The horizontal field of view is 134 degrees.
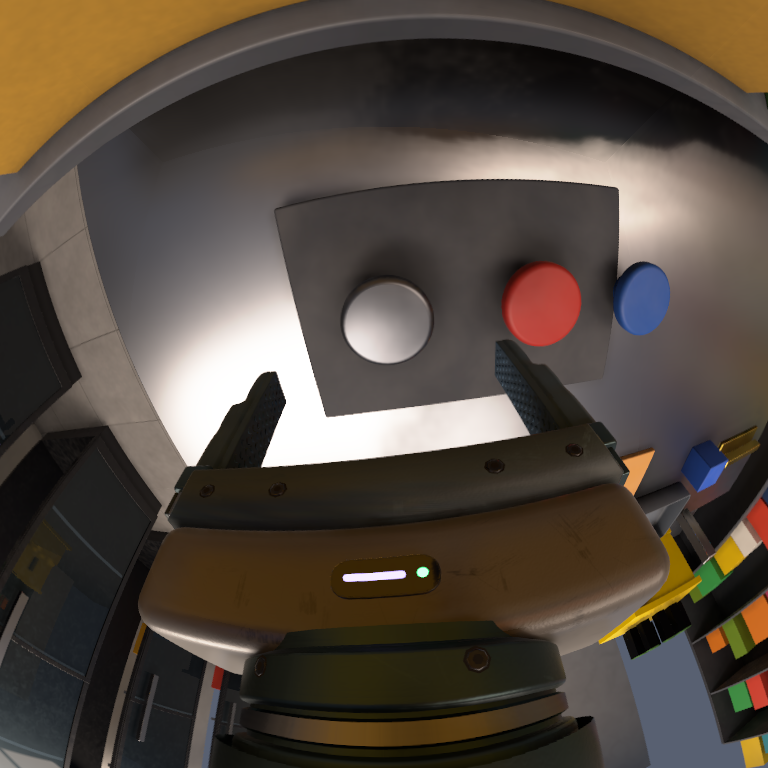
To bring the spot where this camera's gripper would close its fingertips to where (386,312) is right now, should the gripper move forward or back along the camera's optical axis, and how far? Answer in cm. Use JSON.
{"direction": "forward", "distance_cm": 2.0}

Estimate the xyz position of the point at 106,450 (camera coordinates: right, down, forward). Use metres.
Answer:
(-1.395, 0.334, 1.208)

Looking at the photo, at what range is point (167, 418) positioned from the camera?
0.899ft

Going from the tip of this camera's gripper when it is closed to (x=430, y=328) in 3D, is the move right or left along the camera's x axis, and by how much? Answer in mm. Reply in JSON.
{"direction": "right", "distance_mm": 26}

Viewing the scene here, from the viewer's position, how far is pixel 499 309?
0.695ft

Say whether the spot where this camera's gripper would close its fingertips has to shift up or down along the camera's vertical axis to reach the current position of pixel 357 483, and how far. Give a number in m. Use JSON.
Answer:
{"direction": "down", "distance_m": 0.028}

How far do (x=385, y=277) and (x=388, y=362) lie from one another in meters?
0.05

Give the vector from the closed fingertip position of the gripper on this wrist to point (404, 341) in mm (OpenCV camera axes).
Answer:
(11, -19, 30)

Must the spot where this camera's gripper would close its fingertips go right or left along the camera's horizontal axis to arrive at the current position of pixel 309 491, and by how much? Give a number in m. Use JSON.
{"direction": "left", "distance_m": 0.018}

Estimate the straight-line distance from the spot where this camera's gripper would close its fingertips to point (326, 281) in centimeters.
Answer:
8.0

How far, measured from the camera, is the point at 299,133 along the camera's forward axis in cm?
16.3

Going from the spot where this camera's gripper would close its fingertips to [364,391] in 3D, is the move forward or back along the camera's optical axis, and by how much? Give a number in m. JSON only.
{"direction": "forward", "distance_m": 0.080}

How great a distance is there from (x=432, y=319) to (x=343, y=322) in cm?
5.2

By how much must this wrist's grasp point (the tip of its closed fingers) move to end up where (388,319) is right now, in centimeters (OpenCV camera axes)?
(0.1, -3.1, 2.3)

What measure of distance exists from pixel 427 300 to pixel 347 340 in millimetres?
53

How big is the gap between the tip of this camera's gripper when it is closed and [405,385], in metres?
0.08

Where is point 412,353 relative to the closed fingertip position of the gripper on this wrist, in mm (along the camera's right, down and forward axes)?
(16, -13, 34)

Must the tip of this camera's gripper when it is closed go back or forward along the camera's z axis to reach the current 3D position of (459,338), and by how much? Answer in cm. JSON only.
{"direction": "forward", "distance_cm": 5.9}

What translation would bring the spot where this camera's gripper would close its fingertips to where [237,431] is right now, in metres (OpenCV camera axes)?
(-0.059, 0.024, -0.046)

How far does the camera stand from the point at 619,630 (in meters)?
1.09
